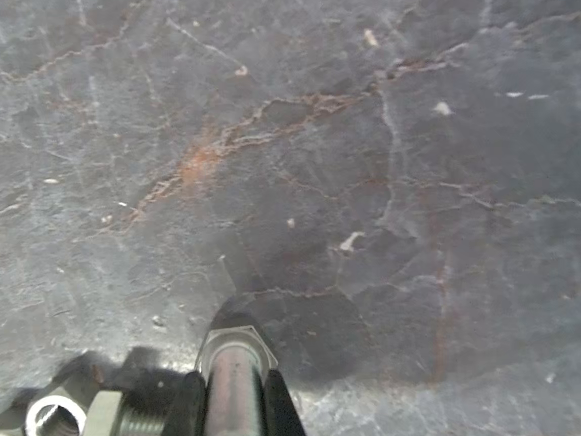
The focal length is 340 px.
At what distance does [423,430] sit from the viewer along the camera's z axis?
0.407ft

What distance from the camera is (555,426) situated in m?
0.125

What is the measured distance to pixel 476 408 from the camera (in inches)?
4.87

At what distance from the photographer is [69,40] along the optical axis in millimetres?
104

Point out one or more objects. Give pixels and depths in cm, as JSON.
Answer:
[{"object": "silver hex screw", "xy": [238, 343], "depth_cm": 11.1}]

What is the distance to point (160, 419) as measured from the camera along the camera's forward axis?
0.108 meters

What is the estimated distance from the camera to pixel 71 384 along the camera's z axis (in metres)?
0.110

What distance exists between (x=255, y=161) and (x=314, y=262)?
37mm

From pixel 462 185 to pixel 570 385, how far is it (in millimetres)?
67

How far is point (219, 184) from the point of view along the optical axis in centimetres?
11.2

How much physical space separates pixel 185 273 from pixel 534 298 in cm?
11.1

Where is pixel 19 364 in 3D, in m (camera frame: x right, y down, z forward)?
(-0.103, 0.052, 0.116)

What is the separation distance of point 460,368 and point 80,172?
0.464 ft

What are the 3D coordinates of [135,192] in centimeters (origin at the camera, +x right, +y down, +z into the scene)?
(-5.4, -0.8, 11.1)

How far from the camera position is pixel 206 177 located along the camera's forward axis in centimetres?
11.2
